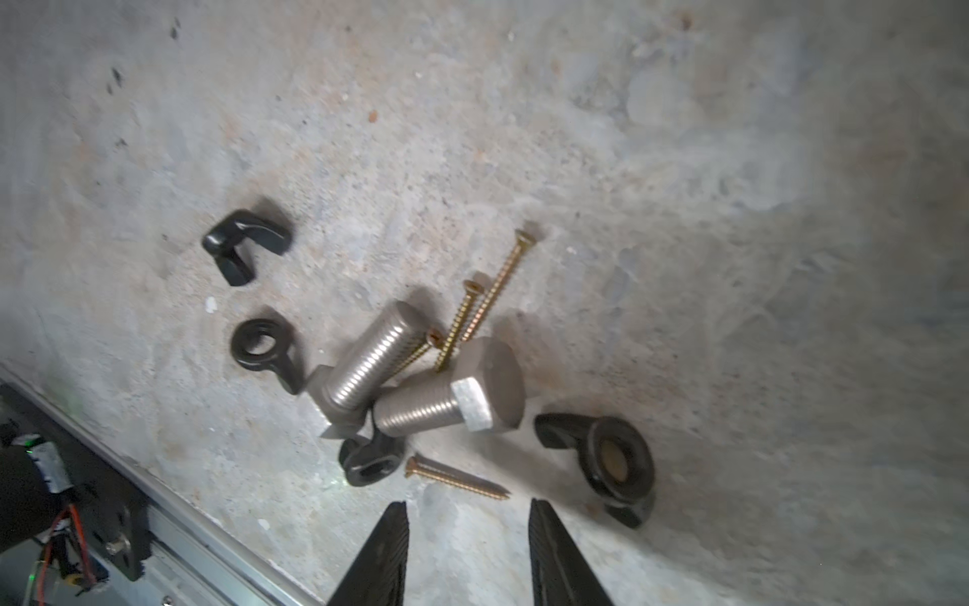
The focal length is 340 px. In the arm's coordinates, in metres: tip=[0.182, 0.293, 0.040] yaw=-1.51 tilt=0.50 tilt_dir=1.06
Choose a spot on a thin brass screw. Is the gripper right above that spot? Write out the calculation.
Thin brass screw: pixel (459, 485)
Going straight down, the gripper lands at: (496, 466)
Gap right in the image ~ -0.014 m
Gap up in the image ~ -0.009 m
Image right, in the arm's axes = (cos(yaw), sin(yaw)) = (cos(-1.51), sin(-1.51)) = (0.061, -0.998)
Image up, in the arm's axes = (-sin(yaw), cos(yaw)) = (0.998, 0.061)
Move = gap right * image right + gap up * image up = -0.014 * (0.061, -0.998) + (-0.009) * (0.998, 0.061) = (-0.010, 0.013) m
New position = tip + move = (0.182, 0.293) + (-0.010, 0.013) = (0.172, 0.306) m
Distance to move = sqrt((-0.010)**2 + 0.013**2) = 0.016 m
Lined up (within 0.02 m)? 0.016 < 0.02, so yes
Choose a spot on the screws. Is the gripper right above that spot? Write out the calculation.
Screws: pixel (367, 356)
Going straight down, the gripper lands at: (496, 466)
Gap right in the image ~ -0.040 m
Gap up in the image ~ 0.036 m
Image right, in the arm's axes = (cos(yaw), sin(yaw)) = (cos(-1.51), sin(-1.51)) = (0.061, -0.998)
Image up, in the arm's axes = (-sin(yaw), cos(yaw)) = (0.998, 0.061)
Move = gap right * image right + gap up * image up = -0.040 * (0.061, -0.998) + 0.036 * (0.998, 0.061) = (0.033, 0.042) m
New position = tip + move = (0.182, 0.293) + (0.033, 0.042) = (0.215, 0.335) m
Distance to move = sqrt(0.033**2 + 0.042**2) = 0.053 m
Lined up (within 0.02 m)? 0.053 >= 0.02, so no
